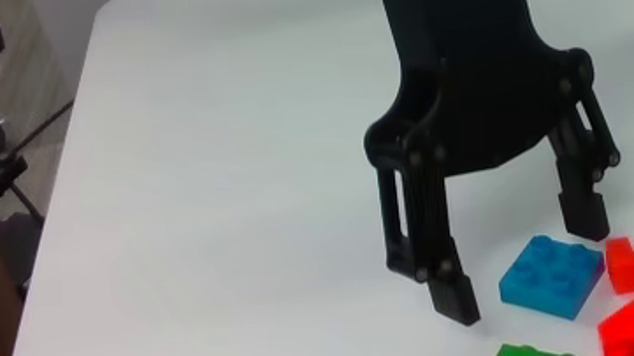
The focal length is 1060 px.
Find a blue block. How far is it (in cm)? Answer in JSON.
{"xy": [550, 279], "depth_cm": 41.4}
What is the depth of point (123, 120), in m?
0.591
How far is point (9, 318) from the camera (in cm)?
87.8
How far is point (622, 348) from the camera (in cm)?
38.0
